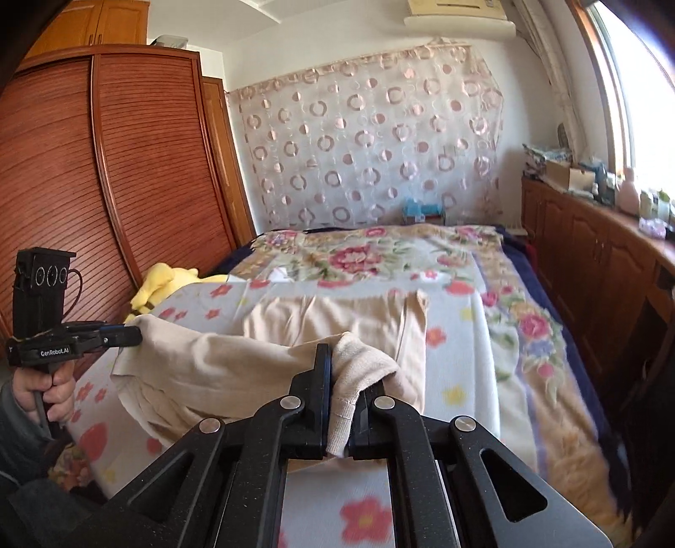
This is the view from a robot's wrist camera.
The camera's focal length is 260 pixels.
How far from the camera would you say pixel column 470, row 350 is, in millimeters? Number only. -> 288
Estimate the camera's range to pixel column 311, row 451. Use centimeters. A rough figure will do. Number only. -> 7
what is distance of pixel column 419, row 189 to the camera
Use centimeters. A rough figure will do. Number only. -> 189
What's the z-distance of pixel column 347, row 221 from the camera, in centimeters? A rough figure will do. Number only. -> 219
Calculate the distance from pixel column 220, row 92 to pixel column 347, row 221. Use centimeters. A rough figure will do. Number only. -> 175
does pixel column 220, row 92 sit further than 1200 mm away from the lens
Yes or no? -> yes
